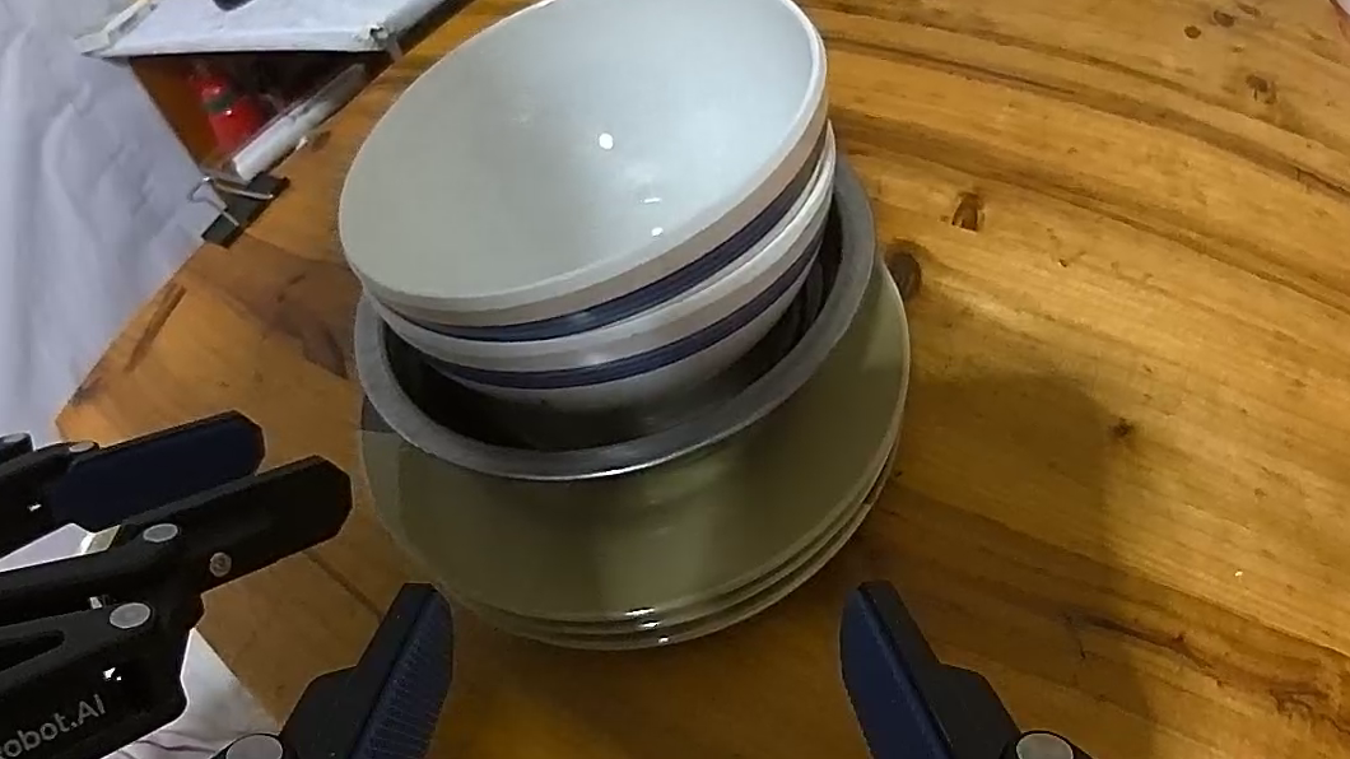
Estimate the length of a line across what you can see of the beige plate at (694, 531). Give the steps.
True size ≈ 12.2 cm
Edges: (411, 558), (902, 403)
Apparent size = √((902 - 411)² + (558 - 403)²) = 515 px
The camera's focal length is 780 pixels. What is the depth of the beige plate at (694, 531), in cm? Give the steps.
Depth = focal length × true size / apparent size = 780 × 12.2 / 515 = 18.5 cm
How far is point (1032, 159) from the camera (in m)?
0.256
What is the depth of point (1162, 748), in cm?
14.0
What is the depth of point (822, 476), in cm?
16.9
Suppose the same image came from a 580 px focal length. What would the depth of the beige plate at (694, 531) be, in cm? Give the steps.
Depth = focal length × true size / apparent size = 580 × 12.2 / 515 = 13.7 cm
